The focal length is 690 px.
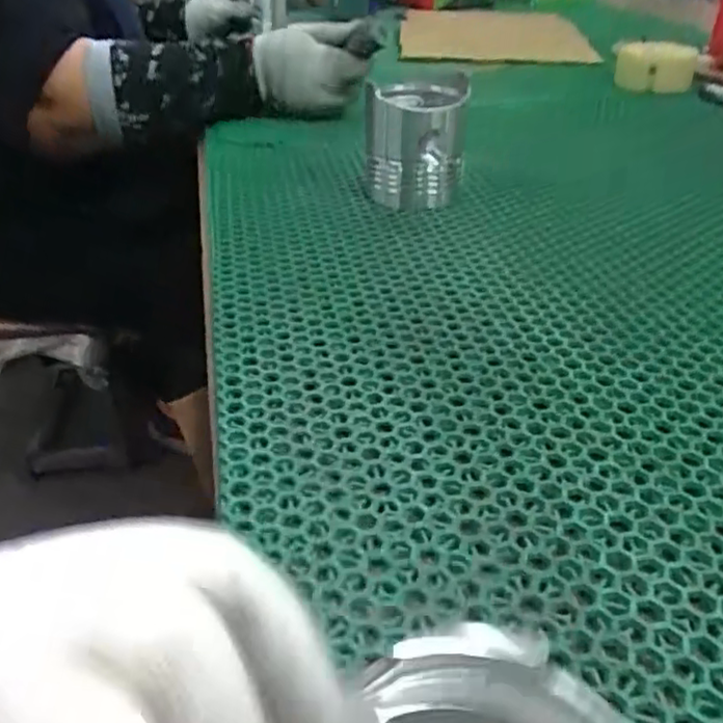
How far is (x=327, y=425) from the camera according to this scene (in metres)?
0.349

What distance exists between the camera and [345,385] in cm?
37.5

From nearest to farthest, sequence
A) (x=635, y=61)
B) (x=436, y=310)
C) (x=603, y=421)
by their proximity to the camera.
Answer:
(x=603, y=421) < (x=436, y=310) < (x=635, y=61)

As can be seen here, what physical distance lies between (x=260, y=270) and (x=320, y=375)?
5.24 inches

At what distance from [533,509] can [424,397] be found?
3.59 inches

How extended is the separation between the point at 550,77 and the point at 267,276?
73.4 cm

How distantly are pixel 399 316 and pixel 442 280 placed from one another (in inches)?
2.28

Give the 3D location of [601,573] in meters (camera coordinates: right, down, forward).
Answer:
(0.095, 0.084, 0.272)

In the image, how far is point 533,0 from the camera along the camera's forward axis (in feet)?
5.507

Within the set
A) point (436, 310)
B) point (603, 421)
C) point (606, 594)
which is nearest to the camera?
point (606, 594)

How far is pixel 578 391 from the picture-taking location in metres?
0.370

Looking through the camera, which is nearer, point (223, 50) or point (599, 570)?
point (599, 570)

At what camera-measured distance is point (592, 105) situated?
2.798 feet

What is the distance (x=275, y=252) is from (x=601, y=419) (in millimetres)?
265

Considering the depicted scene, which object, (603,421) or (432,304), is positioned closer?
(603,421)

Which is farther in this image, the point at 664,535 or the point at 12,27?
the point at 12,27

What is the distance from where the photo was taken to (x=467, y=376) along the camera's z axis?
38.2 centimetres

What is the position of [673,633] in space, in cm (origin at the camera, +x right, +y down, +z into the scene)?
(11.3, 9.8, 24.8)

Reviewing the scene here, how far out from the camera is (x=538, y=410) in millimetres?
354

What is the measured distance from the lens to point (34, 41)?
69.7cm

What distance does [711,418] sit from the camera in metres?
0.349

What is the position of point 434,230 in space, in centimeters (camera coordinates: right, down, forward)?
(5.7, -10.3, 53.7)

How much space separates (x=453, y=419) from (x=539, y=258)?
20.2 centimetres
